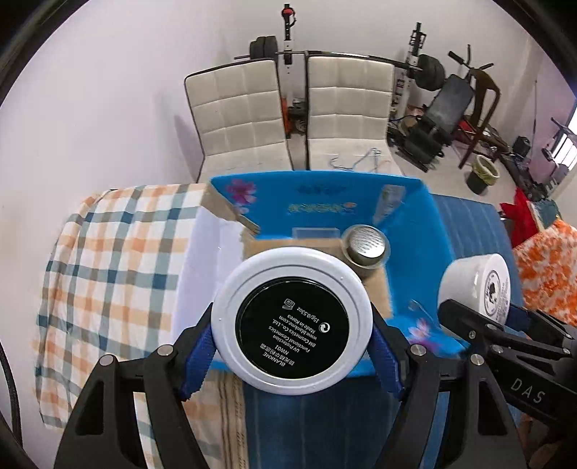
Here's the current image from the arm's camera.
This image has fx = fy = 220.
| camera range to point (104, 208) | 420 mm |
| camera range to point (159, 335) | 293 mm |
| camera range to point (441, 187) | 1354 mm |
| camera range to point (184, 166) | 1051 mm |
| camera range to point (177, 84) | 822 mm |
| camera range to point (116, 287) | 337 mm |
